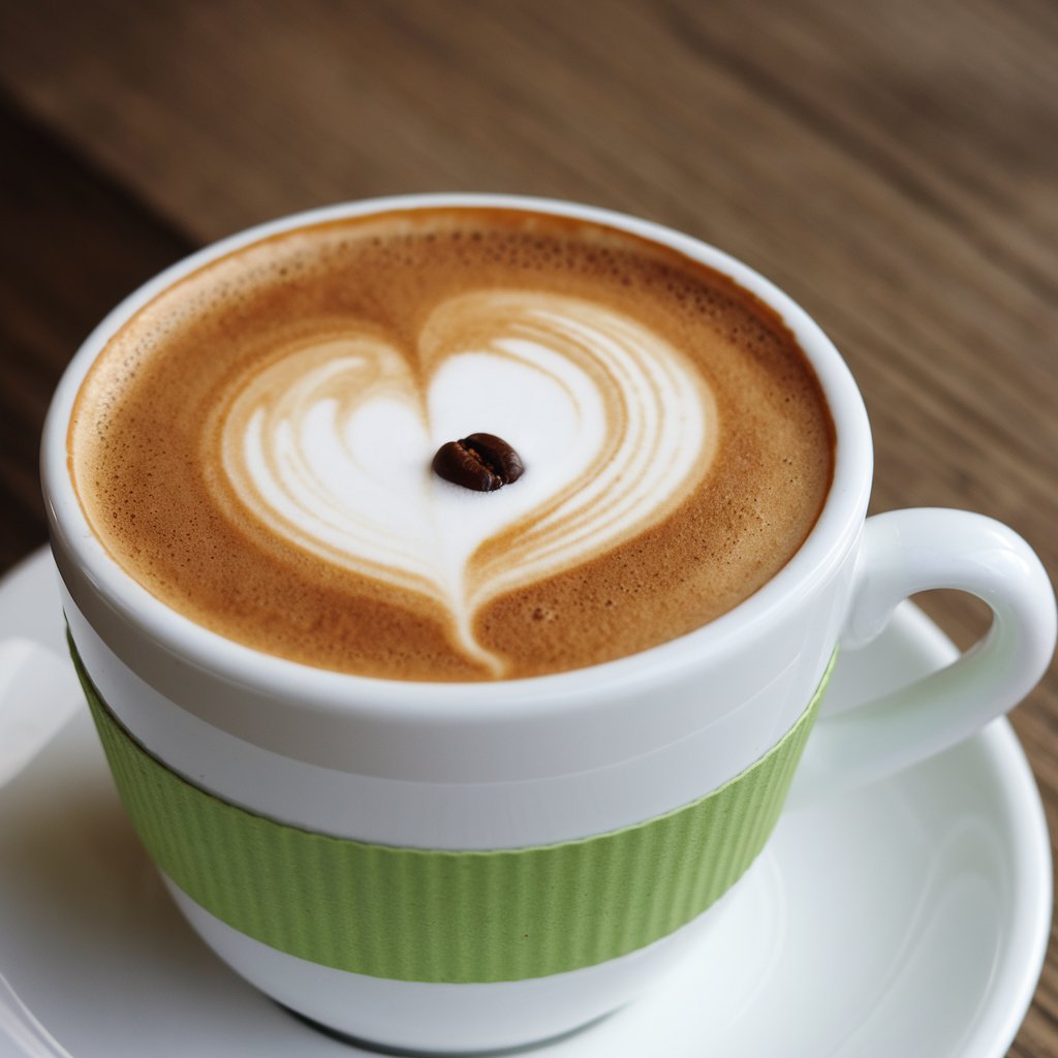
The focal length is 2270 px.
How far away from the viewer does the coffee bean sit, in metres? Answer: approx. 0.259 m
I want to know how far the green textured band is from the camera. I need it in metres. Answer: approx. 0.252 m
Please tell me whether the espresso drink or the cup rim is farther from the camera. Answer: the espresso drink
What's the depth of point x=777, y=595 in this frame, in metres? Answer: approx. 0.245 m
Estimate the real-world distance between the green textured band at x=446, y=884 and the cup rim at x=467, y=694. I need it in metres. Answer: approx. 0.029 m
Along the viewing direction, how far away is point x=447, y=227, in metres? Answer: approx. 0.298 m
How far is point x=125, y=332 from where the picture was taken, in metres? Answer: approx. 0.276 m
